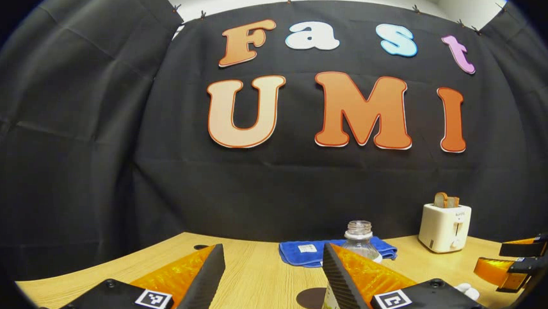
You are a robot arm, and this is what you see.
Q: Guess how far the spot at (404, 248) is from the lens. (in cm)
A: about 51.5 centimetres
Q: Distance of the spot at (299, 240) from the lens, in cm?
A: about 65.3 centimetres
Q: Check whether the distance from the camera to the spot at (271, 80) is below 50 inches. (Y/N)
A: Y
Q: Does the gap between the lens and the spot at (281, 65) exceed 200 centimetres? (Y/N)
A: N
